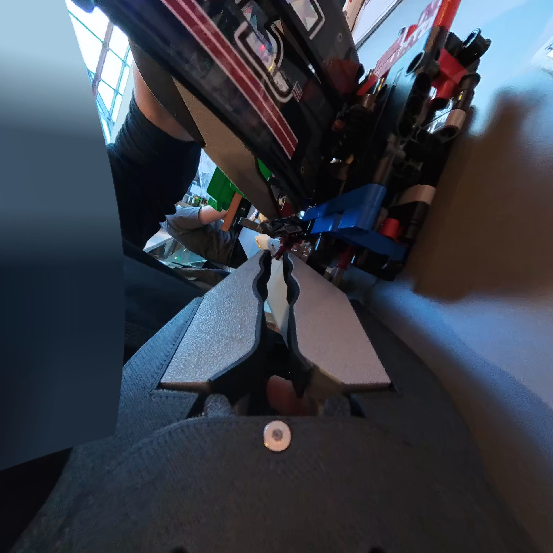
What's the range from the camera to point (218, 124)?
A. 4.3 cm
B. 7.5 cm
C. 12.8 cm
C
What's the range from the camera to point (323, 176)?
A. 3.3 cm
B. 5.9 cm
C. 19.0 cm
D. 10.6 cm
D
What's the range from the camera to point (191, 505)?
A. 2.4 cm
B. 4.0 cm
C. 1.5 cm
B
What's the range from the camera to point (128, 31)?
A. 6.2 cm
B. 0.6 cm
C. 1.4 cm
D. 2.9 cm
A
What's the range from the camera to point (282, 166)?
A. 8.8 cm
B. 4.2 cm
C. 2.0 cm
A
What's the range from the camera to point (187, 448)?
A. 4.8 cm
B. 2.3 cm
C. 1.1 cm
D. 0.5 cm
A
